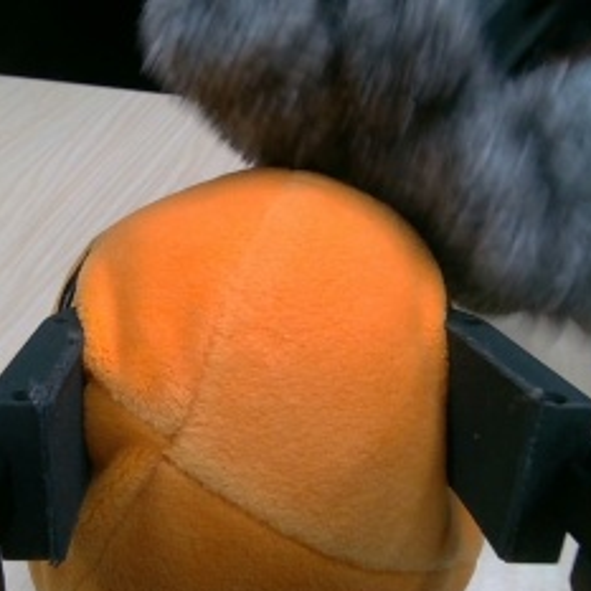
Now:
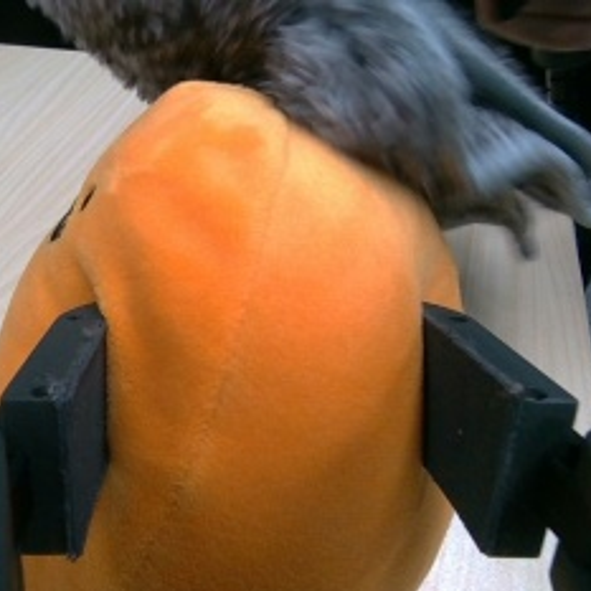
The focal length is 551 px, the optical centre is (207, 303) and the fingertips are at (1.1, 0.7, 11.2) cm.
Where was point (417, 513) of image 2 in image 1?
[444, 537]
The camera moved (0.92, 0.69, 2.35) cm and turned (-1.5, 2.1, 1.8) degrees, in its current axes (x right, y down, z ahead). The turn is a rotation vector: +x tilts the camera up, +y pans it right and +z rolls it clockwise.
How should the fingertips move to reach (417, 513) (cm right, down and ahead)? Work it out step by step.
In image 1: (444, 537)
Lens distortion: small, but the shift is too small to rely on once the turn is undone
Depth ≈ 9.2 cm
Right of the camera = (x − centre x) × depth ÷ focal length = (417 − 207) × 9.2 ÷ 551 = 3.5 cm
Down from the camera = (y − centre y) × depth ÷ focal length = (513 − 303) × 9.2 ÷ 551 = 3.5 cm
From the fingertips = (right, down, depth) − fingertips = (3.5, 3.5, 9.2) − (1.1, 0.7, 11.2) = (2.4, 2.8, -2.0) cm
Between the fingers? no
